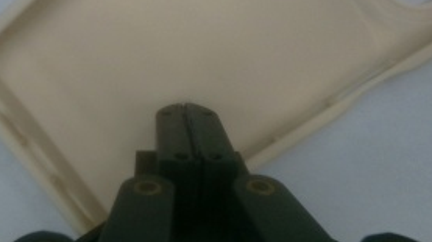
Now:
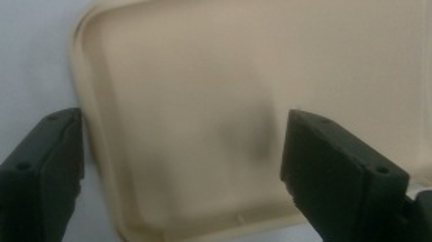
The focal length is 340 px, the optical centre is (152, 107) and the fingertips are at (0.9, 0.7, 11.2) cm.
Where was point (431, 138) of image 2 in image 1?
[379, 14]
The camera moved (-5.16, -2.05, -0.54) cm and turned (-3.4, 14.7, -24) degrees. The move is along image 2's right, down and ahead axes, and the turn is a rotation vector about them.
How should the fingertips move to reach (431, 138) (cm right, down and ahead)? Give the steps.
Match in image 1: (379, 14)
Lens distortion: small
With the camera's turn undone = (379, 14) rotated by (3.4, -14.7, 24) degrees = (292, 78)
Parallax in x = 292 - 431 = -139 px
Pixels from centre = 292 - 152 = 140 px
Depth = (focal length · move right - pixels from centre · move ahead) / parallax = (340 · (-5.16) - 140 · (-0.54)) / (-139) = (-1754.4 - (-75.6)) / (-139) = -1678.8 / (-139) = 12.1 cm
Right of the camera ≈ 10.1 cm
Down from the camera ≈ 1.1 cm
From the fingertips = (right, down, depth) - fingertips = (10.1, 1.1, 12.1) - (0.9, 0.7, 11.2) = (9.2, 0.4, 0.9) cm
Would closing now pinch that exact spot? no
